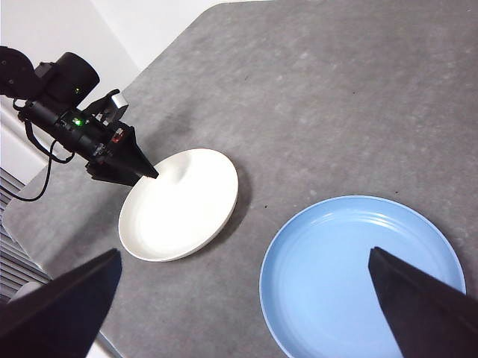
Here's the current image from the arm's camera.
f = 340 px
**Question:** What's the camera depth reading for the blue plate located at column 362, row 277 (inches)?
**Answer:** 14.2

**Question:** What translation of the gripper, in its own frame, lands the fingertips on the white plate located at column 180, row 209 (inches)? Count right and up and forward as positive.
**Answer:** [-3.9, -6.3, +14.1]

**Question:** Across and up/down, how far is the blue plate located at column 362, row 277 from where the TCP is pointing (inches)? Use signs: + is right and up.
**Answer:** [+4.9, -6.2]

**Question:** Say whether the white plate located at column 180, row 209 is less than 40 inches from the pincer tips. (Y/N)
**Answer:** Y.

